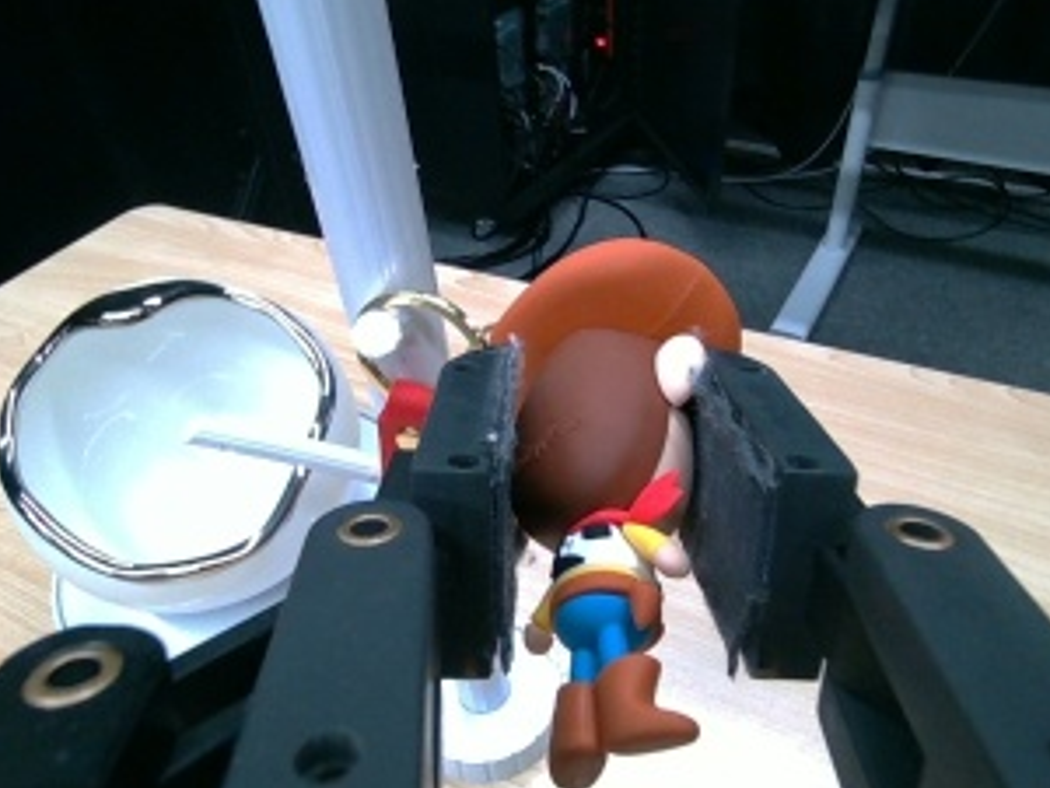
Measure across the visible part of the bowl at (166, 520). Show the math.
Real size ≈ 12.5 cm
Opposite edges: (74, 582), (278, 306)
Size in the image = √((278 − 74)² + (582 − 306)²) = 343 px
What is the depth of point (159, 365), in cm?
32.4
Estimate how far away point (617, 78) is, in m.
1.883
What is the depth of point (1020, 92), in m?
1.296
